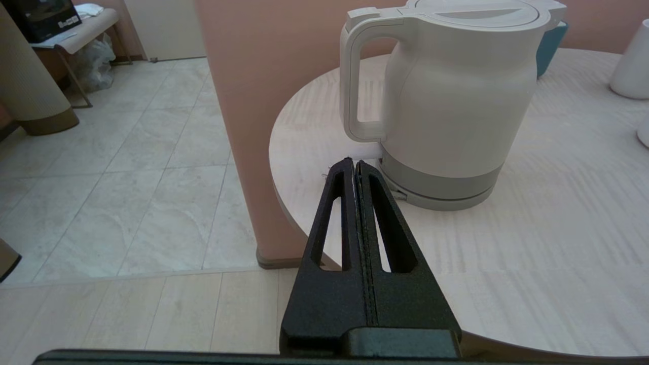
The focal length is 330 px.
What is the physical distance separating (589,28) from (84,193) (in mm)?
1954

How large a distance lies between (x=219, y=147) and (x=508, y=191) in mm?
1639

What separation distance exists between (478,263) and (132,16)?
2984 millimetres

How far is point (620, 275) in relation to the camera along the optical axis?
30.1 centimetres

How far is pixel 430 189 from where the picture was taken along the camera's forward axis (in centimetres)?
34.5

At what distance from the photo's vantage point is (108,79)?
2.289 metres

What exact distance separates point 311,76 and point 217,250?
33.79 inches

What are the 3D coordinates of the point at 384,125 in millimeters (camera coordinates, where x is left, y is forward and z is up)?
(-60, 340, 64)

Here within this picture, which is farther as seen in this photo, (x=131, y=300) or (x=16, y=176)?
(x=16, y=176)

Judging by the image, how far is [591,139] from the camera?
1.502 ft

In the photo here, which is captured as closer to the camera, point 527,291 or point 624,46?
point 527,291

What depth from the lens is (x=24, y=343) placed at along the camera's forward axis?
3.509 ft

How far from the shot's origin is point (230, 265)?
4.089 feet

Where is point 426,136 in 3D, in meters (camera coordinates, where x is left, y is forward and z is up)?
(-0.093, 0.307, 0.047)

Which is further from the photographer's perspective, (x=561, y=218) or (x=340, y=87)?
(x=561, y=218)

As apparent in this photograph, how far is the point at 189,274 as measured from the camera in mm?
1226

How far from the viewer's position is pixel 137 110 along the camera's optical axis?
2087 mm

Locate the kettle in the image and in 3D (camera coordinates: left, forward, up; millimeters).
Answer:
[456, 101], at (-111, 281, 73)
